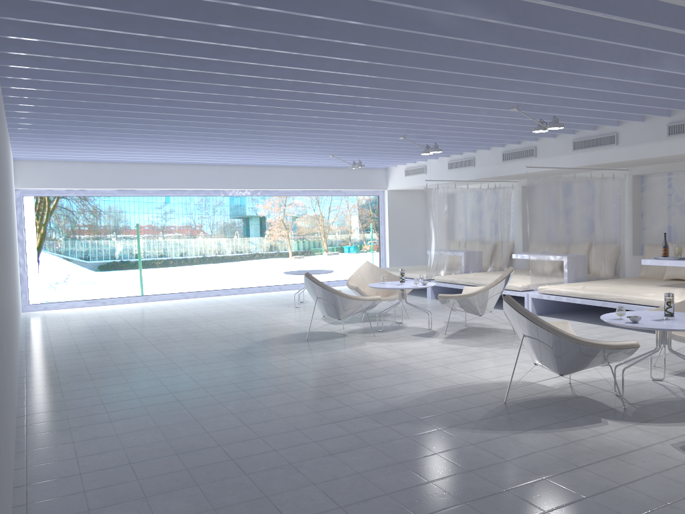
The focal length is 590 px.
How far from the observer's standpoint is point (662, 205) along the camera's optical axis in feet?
27.9

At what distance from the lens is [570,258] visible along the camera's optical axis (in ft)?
27.1

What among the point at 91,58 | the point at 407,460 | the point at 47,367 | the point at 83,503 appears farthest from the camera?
the point at 47,367

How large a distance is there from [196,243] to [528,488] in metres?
10.7

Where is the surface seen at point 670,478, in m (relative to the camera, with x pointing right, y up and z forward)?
(1.59, -1.07, 2.88)

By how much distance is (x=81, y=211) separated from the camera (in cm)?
1153

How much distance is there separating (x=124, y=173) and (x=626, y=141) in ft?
25.7

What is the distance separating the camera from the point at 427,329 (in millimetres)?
7083

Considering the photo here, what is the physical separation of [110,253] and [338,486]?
10.1 meters

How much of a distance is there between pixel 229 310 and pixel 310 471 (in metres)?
6.38

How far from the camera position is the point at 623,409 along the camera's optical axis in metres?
3.94

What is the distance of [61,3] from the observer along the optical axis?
307 cm

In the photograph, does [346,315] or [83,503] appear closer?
[83,503]

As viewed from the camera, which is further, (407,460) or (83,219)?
(83,219)

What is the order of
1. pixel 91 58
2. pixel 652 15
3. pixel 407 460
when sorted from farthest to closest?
1. pixel 91 58
2. pixel 652 15
3. pixel 407 460

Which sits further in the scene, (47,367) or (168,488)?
(47,367)

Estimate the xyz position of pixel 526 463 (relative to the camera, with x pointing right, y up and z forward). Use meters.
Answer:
(0.96, -1.08, 3.10)

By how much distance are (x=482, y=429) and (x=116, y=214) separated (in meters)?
9.98

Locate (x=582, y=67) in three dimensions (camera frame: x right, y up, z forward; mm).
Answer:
(1968, 1556, 4868)

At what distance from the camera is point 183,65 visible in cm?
439

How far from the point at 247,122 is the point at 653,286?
539 centimetres

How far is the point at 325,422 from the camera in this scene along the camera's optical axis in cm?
383

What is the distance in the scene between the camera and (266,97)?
544 centimetres
